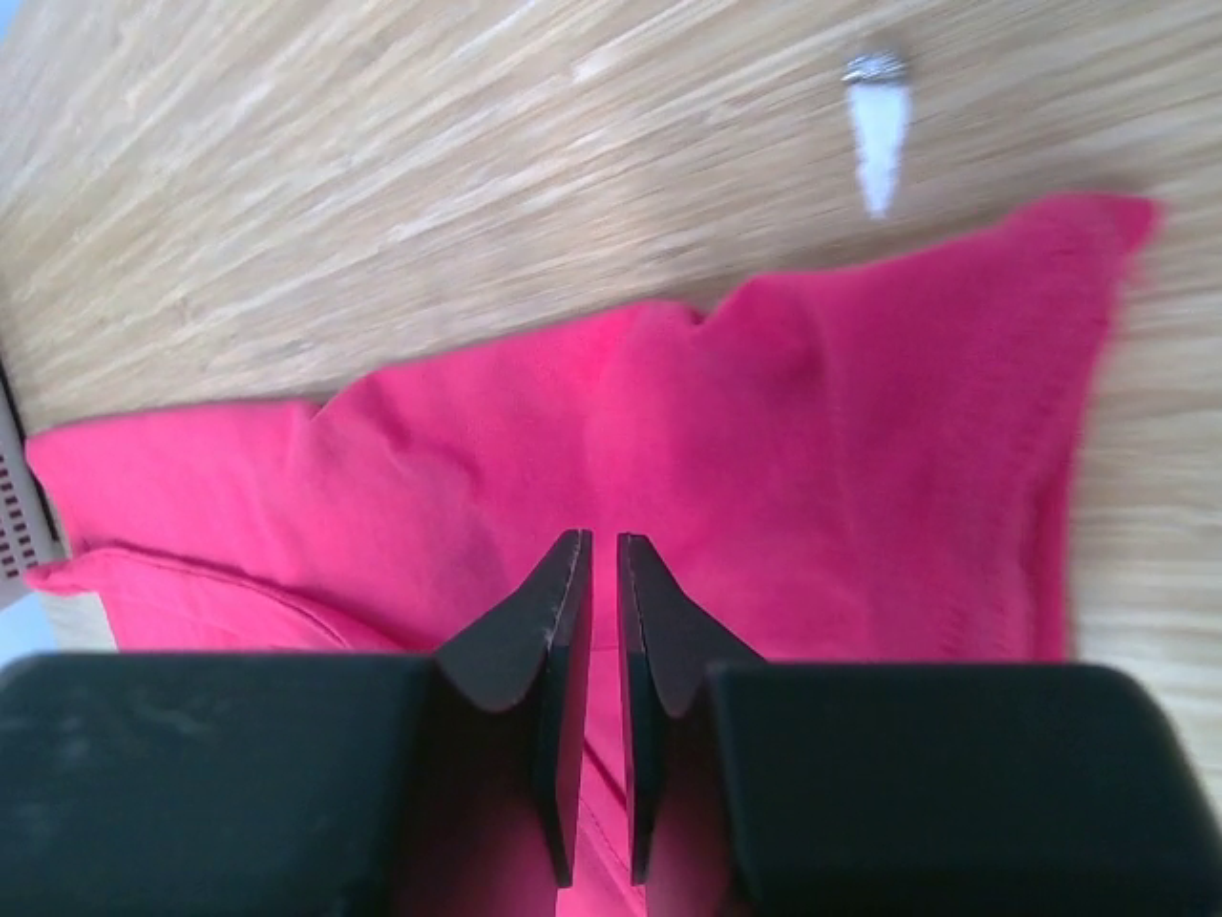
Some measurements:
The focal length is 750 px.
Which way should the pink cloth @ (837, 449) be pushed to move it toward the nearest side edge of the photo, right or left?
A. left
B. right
B
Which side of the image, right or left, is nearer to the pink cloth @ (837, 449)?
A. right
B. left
A
